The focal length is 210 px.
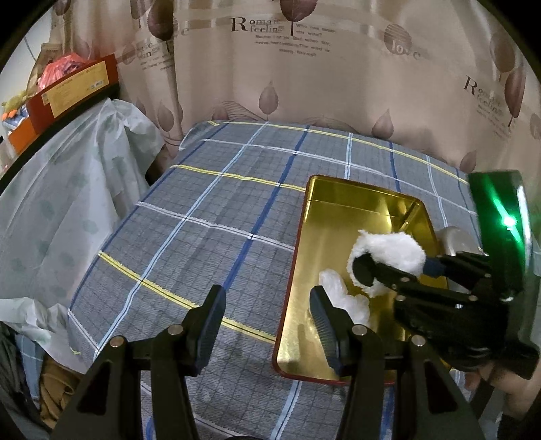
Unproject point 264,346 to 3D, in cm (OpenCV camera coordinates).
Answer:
(-0.2, 10.8, 18.0)

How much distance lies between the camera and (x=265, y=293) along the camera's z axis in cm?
21.4

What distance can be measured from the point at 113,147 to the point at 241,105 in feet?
1.50

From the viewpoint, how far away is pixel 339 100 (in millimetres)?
378

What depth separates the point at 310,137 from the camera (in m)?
0.42

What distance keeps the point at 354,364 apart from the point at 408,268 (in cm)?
14.1

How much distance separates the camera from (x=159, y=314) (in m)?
0.20

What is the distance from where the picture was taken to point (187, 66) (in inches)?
13.35

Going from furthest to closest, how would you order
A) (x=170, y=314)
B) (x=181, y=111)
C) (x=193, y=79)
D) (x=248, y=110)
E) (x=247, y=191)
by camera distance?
(x=248, y=110) > (x=181, y=111) > (x=193, y=79) > (x=247, y=191) > (x=170, y=314)

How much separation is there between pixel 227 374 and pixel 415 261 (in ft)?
0.68

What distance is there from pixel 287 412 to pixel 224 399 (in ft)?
0.20

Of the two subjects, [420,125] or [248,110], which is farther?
[248,110]

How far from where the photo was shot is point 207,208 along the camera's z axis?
29.5cm

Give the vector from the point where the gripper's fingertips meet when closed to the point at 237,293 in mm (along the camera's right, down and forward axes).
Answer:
(-31, 29, 84)

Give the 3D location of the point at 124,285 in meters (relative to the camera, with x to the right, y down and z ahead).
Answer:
(-0.182, 0.066, 0.214)

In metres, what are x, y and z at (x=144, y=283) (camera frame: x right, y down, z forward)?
(-0.150, 0.061, 0.218)

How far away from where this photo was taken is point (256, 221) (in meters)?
0.28

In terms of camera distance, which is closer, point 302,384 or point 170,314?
point 302,384

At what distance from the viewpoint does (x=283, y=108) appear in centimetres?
45.0

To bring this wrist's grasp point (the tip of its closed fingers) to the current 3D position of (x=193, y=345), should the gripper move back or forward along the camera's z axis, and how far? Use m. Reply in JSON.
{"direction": "back", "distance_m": 0.062}

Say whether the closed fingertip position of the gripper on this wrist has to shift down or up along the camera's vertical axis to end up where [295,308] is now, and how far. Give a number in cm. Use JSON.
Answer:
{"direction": "down", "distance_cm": 4.2}

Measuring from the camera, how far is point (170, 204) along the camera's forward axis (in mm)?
301

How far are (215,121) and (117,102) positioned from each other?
411 mm

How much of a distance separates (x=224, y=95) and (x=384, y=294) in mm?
567

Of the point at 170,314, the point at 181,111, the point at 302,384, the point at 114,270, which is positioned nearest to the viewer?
the point at 302,384

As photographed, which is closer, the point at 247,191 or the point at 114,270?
the point at 114,270

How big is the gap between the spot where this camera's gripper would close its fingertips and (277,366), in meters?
0.06
